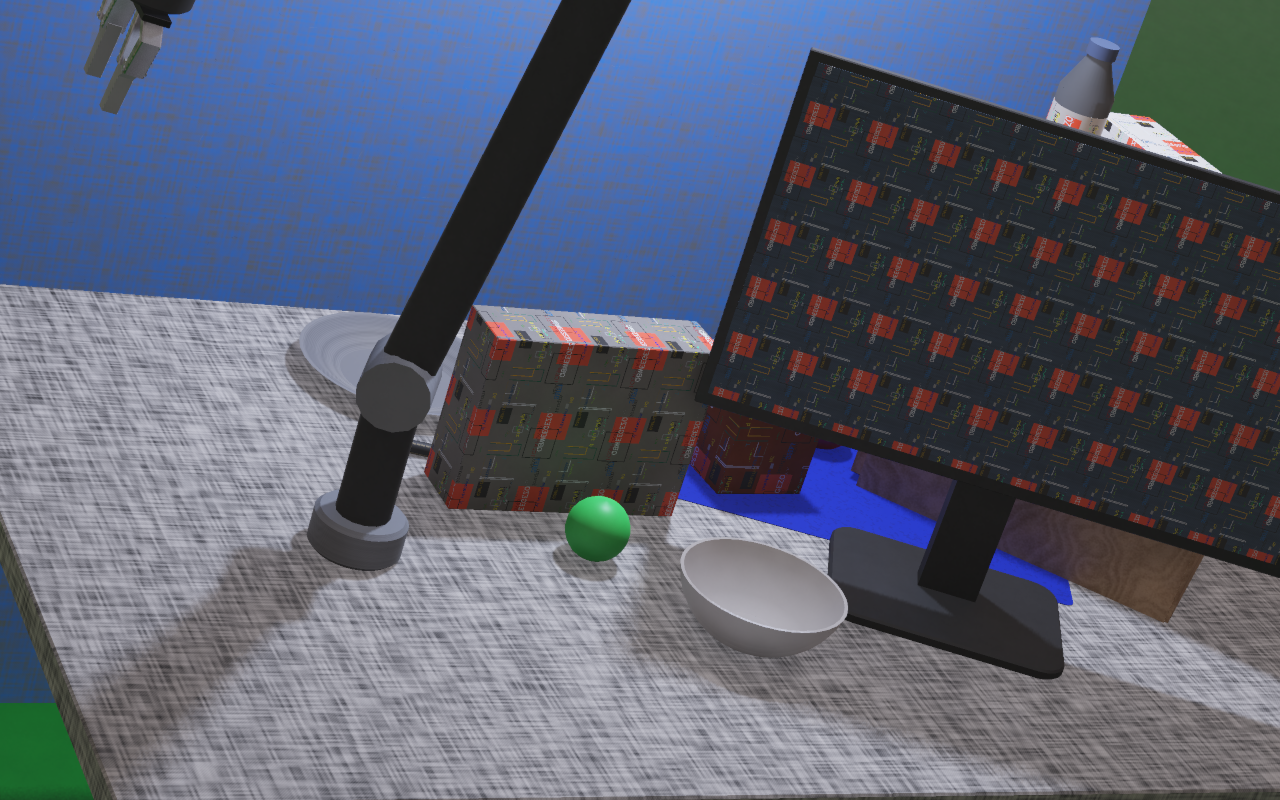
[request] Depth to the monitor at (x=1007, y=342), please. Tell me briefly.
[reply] Depth: 2.4 m.
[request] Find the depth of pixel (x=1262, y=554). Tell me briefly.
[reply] Around 2.5 m.
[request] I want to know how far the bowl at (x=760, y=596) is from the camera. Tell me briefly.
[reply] 2.4 m or so.
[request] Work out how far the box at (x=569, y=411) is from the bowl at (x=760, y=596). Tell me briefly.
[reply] ~0.2 m
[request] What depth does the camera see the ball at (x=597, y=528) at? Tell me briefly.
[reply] 2.4 m, roughly.
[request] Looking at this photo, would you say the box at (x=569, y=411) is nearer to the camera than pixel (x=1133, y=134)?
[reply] Yes
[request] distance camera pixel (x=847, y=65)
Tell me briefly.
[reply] That's 2.3 m.
